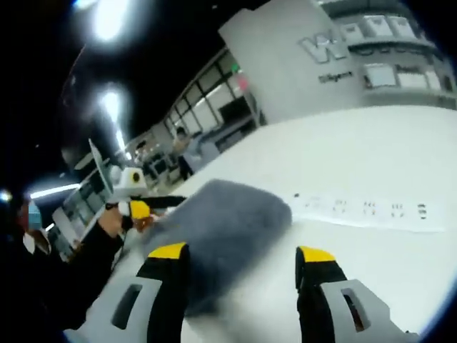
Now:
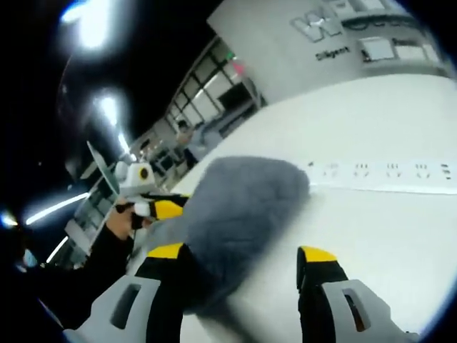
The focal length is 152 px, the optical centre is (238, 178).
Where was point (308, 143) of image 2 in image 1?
[297, 173]
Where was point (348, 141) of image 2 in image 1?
[334, 175]
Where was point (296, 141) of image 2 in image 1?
[287, 169]
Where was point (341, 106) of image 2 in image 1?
[335, 136]
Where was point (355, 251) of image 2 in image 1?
hidden
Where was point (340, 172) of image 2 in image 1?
[321, 205]
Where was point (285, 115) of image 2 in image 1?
[281, 138]
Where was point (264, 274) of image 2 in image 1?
[244, 287]
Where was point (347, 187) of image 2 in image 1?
[325, 220]
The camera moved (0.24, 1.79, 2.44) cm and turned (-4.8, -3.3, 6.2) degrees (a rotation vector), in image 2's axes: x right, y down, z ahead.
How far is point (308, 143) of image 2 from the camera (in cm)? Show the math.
Match in image 1: (297, 173)
Lens distortion: too large to triangulate
Depth by eye ≈ 28.5 cm
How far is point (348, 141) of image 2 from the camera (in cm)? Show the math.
Match in image 1: (334, 175)
Lens distortion: too large to triangulate
Depth by eye ≈ 20.6 cm
